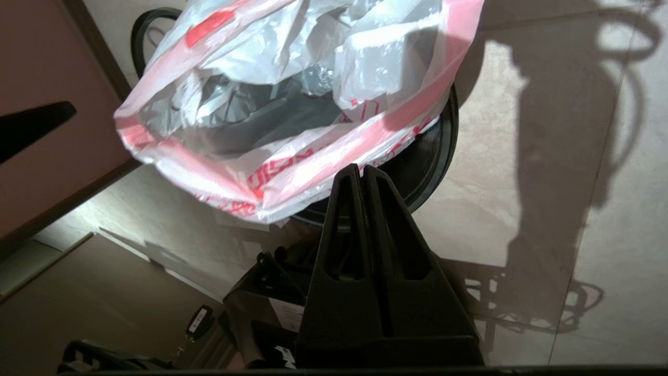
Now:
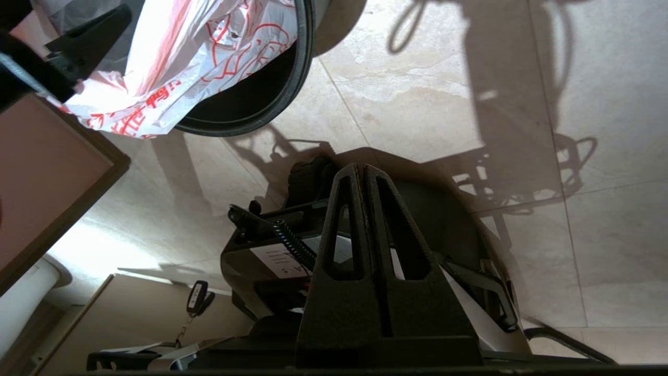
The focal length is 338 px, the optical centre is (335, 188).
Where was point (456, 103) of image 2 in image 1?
[497, 225]
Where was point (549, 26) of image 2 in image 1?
[606, 202]
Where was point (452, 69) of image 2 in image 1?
[506, 199]
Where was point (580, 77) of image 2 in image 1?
[614, 249]
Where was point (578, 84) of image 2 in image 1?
[610, 254]
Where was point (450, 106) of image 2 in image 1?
[490, 226]
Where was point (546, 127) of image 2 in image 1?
[567, 274]
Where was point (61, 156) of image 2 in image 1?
[100, 127]
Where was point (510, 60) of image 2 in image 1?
[560, 213]
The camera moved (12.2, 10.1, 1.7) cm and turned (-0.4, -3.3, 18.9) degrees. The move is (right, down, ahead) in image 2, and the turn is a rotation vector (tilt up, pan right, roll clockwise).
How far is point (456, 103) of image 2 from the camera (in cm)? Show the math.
Same point in image 1: (497, 225)
Lens distortion: small
Without the rotation = (497, 225) rotated by (0.4, 3.3, -18.9) degrees = (524, 164)
Shift in x = 524 − 456 = 68 px
Pixels from centre = 524 − 335 = 189 px
Depth = (focal length × move right − pixels from centre × move ahead) ÷ shift = (338 × 12.2 − 189 × 1.7) ÷ 68 = (4123.6 − 321.3) ÷ 68 = 3802.3 ÷ 68 = 55.9 cm
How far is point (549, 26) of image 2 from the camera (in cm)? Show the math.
Same point in image 1: (606, 202)
Lens distortion: small
Without the rotation = (606, 202) rotated by (0.4, 3.3, -18.9) degrees = (628, 104)
Shift in x = 628 − 549 = 79 px
Pixels from centre = 628 − 335 = 293 px
Depth = (focal length × move right − pixels from centre × move ahead) ÷ shift = (338 × 12.2 − 293 × 1.7) ÷ 79 = (4123.6 − 498.1) ÷ 79 = 3625.5 ÷ 79 = 45.9 cm
